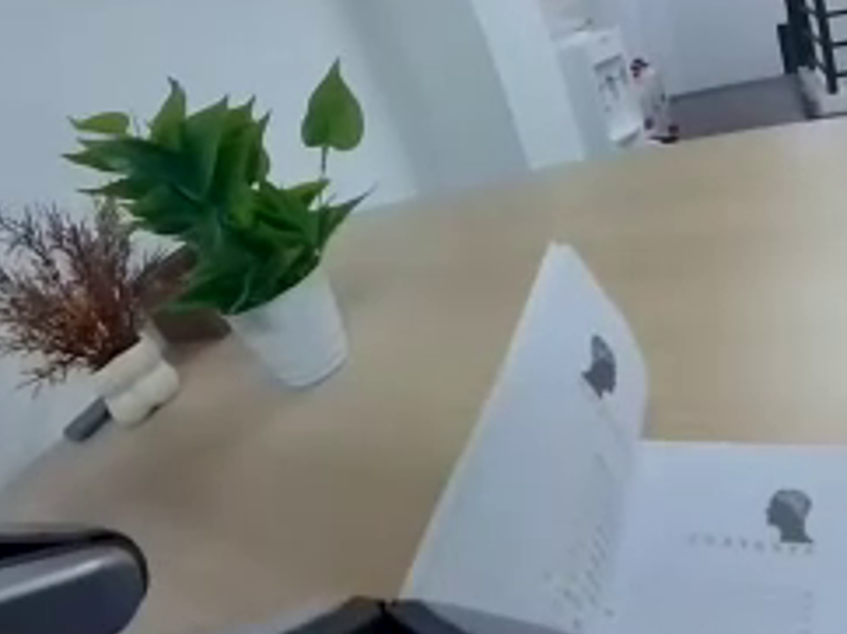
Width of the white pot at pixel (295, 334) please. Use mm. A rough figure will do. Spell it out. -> Seventy-nine millimetres
